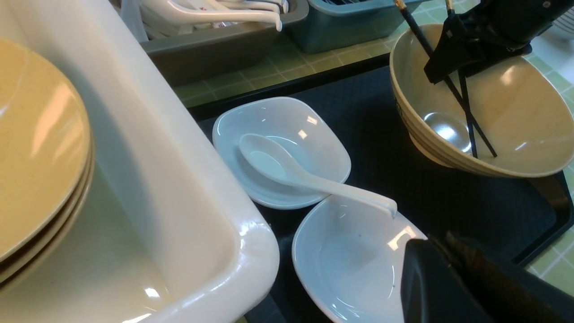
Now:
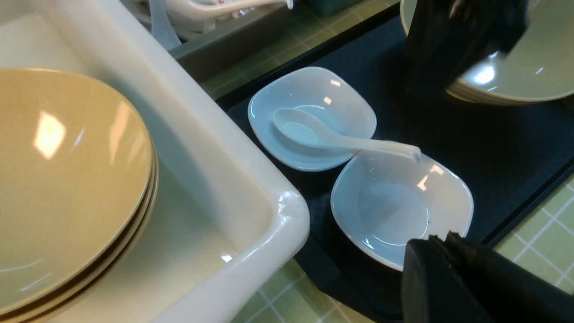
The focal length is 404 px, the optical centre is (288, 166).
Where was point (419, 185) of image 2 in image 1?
[390, 243]
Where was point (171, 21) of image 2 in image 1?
[143, 17]
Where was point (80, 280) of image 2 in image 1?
out of view
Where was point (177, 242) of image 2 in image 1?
[97, 269]
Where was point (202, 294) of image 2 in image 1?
out of view
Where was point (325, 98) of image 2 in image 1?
[300, 132]
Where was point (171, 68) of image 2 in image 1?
[135, 54]
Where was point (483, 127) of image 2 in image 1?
[454, 192]
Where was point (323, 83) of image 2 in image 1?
[300, 116]
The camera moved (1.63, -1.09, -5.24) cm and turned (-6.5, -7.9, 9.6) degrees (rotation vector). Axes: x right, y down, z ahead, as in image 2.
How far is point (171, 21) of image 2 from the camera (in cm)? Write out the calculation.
In image 1: (143, 17)
Lens distortion: small
Corrected for the turn = (143, 17) rotated by (6.5, 7.9, -9.6) degrees = (172, -7)
Shift in y = -7 - 21 = -28 px
Pixels from centre = -7 - 166 = -173 px
Depth = (focal length × move down - pixels from centre × move ahead) / shift = (404 × (-1.09) - (-173) × (-5.24)) / (-28) = (-440.36 - 906.52) / (-28) = -1346.88 / (-28) = 48.1 cm
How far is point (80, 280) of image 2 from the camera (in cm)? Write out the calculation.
In image 1: out of view, so can't triangulate
Depth ≈ 26.6 cm
